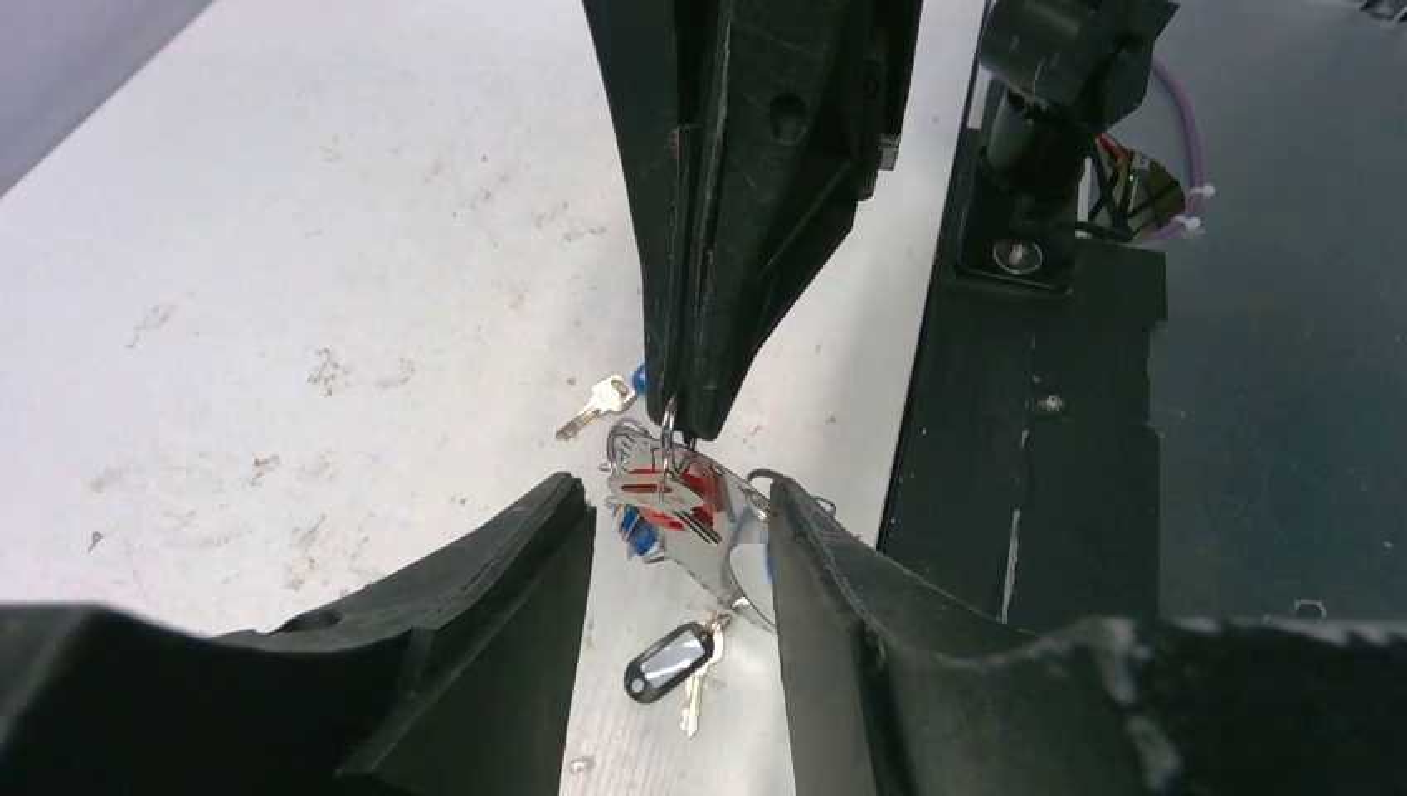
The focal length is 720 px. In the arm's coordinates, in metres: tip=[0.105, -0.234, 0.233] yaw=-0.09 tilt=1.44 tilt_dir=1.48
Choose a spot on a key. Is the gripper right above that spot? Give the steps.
Key: pixel (613, 393)
Going straight down, the gripper lands at: (712, 690)
Offset right in the picture ≈ -0.058 m
Offset up in the picture ≈ 0.166 m
Picture right, in the arm's axes = (cos(yaw), sin(yaw)) = (cos(-0.09), sin(-0.09)) = (0.996, -0.090)
Picture up, in the arm's axes = (-sin(yaw), cos(yaw)) = (0.090, 0.996)
Move = offset right × picture right + offset up × picture up = -0.058 × (0.996, -0.090) + 0.166 × (0.090, 0.996) = (-0.043, 0.171) m
Target = tip + move = (0.105, -0.234) + (-0.043, 0.171) = (0.062, -0.063) m
Distance to move = √((-0.043)² + 0.171²) = 0.176 m
Lined up (within 0.02 m)? 0.176 ≥ 0.02, so no
